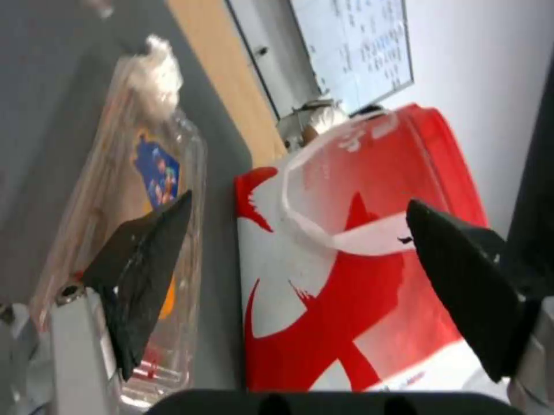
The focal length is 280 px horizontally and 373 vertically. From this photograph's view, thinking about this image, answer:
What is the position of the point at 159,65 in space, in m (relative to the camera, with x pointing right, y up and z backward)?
(-0.111, 0.103, -0.265)

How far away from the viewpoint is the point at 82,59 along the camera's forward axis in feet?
0.759

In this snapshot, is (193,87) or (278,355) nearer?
(278,355)

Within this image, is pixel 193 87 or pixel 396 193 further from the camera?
pixel 193 87

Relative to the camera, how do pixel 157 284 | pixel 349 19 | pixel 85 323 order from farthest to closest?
pixel 349 19 → pixel 157 284 → pixel 85 323

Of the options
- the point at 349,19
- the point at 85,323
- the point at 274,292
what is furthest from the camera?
the point at 349,19

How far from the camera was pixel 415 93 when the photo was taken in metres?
3.054

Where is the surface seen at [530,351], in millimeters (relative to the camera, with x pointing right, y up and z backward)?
(65, -27, -71)

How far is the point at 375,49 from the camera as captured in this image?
2841 millimetres

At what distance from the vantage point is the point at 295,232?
31.6 centimetres

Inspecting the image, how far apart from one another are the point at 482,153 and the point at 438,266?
4229 millimetres

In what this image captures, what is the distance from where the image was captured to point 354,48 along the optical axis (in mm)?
2844

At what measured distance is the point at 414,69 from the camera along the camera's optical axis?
2.908m

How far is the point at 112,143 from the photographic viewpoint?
0.229 metres

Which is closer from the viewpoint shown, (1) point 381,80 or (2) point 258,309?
(2) point 258,309

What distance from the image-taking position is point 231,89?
56.2 cm

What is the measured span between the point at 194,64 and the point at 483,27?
3.288 metres

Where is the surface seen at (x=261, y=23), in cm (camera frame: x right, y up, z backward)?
(-15.3, 147.5, -295.3)

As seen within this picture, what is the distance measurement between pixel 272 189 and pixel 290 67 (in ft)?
10.338

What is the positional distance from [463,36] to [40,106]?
3432 mm

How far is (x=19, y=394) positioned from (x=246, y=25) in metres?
3.272

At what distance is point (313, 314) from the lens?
0.282 metres

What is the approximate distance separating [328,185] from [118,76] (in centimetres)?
22.1
